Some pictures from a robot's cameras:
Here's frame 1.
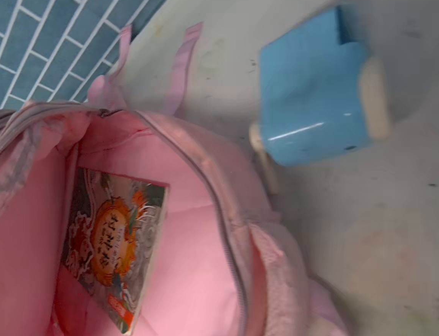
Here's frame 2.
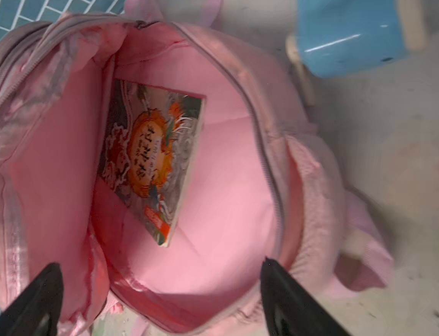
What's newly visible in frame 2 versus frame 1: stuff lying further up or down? down
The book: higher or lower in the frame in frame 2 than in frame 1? higher
